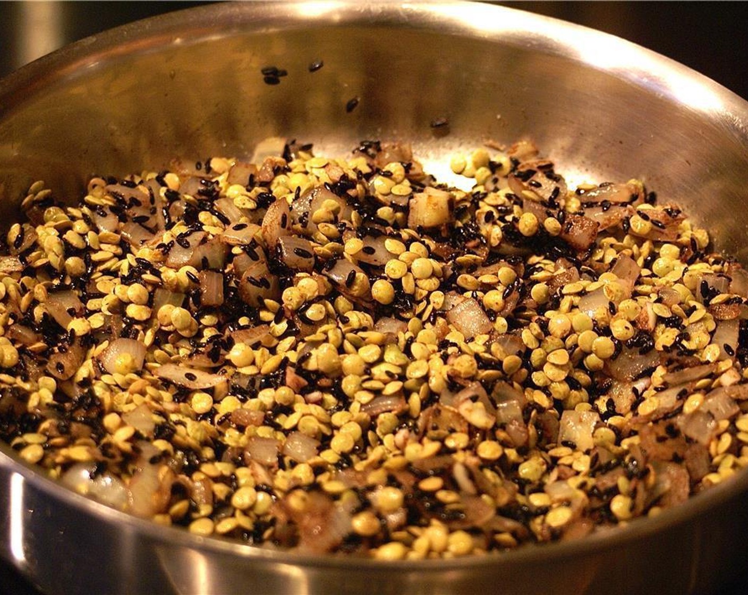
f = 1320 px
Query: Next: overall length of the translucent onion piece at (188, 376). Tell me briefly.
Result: 17 mm.
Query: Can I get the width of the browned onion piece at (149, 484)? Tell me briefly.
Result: roughly 9 mm
